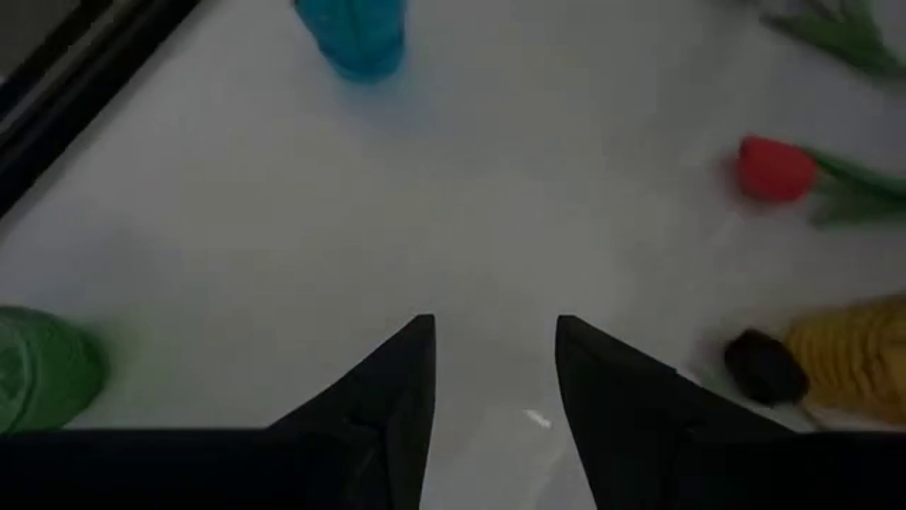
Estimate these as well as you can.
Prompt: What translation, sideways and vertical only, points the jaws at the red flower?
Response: 184 millimeters right and 13 millimeters up to line up with the red flower.

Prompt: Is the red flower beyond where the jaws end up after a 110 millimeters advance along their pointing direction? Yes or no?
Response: Yes

